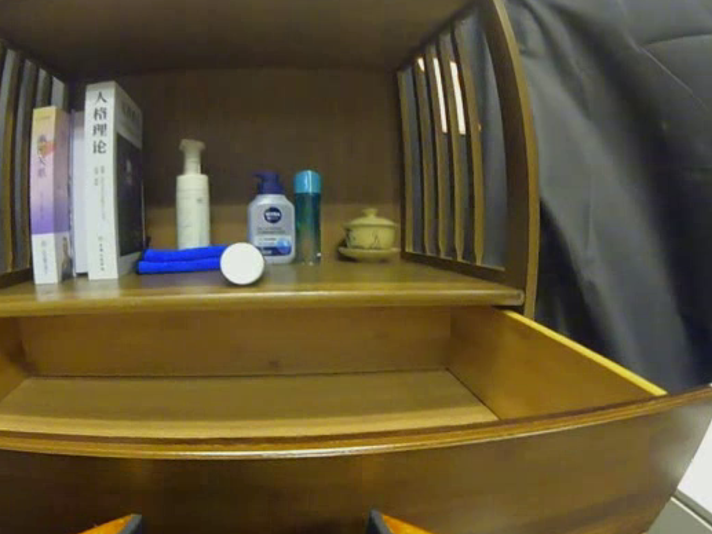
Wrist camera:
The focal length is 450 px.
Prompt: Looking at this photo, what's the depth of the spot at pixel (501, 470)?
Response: About 14.5 centimeters.

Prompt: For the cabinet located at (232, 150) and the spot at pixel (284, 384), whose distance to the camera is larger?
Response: The cabinet located at (232, 150).

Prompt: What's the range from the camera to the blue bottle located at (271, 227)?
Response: About 57.5 centimeters.

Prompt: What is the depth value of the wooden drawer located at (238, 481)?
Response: About 12.2 centimeters.

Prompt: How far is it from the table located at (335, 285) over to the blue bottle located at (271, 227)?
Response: About 21.6 centimeters.

